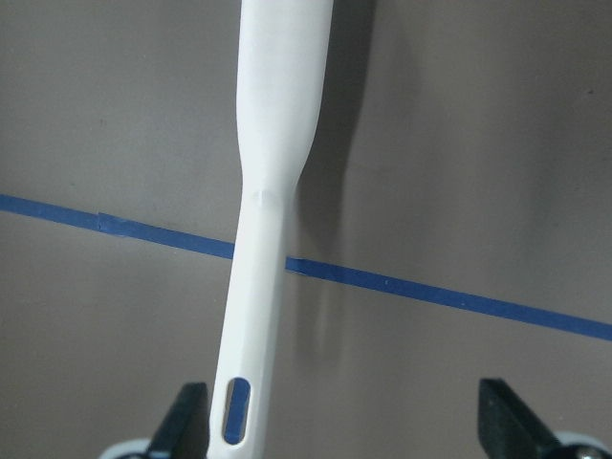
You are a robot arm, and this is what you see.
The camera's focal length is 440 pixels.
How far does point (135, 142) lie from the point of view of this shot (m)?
0.249 meters

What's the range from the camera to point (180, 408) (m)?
0.126 meters

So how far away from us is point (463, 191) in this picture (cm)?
24.8 centimeters

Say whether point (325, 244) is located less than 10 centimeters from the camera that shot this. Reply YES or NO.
NO

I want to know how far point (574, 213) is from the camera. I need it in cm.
24.8 centimeters

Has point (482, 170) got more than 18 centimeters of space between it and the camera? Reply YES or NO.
YES

